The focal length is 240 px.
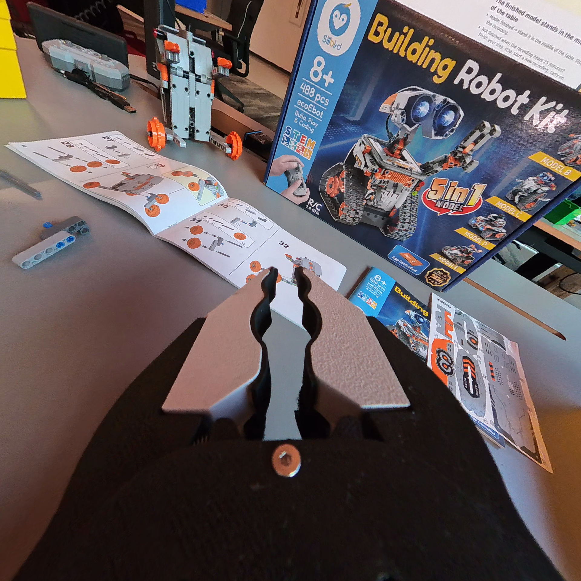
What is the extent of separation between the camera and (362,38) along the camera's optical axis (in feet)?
0.808

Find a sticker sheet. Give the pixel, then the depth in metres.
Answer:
(481, 376), 0.268 metres

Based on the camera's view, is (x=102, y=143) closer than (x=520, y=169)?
No

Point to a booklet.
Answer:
(395, 301)

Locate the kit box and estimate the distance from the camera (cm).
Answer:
[424,142], 26.9 cm

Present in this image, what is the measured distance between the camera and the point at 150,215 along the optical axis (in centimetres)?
23.8

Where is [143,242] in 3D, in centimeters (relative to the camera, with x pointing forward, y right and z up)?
(23.0, -13.9, 4.6)

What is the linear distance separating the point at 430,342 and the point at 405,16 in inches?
12.63

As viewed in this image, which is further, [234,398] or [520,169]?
[520,169]

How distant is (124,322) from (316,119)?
309mm

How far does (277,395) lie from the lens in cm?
18.1

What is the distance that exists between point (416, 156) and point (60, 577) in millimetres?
360

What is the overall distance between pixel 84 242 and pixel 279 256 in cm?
17.9

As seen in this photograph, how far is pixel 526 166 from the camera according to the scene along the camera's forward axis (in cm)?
24.4

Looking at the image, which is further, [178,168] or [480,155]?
[178,168]

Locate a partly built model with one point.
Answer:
(191, 95)

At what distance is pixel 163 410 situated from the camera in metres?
0.064

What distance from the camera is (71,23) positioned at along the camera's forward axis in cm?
39.9

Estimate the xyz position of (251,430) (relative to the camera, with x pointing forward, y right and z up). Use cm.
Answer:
(16.0, -2.6, -9.2)

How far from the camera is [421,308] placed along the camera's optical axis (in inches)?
12.30

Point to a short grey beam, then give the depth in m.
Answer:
(50, 244), 0.184 m

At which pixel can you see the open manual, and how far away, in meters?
(176, 201), 0.263 meters

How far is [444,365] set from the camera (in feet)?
0.851
